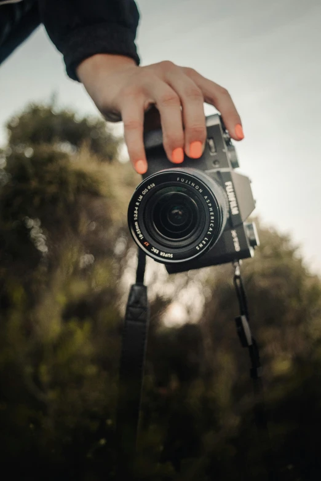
| lens-to-camera seen at <193, 204> distance | 362 mm. |
| the lens barrel z distance from camera | 371 mm. |
| depth at pixel <134, 101> | 335 mm. |
| pixel <176, 177> camera depth | 354 mm. |
| measured depth of pixel <50, 16> | 369 mm. |
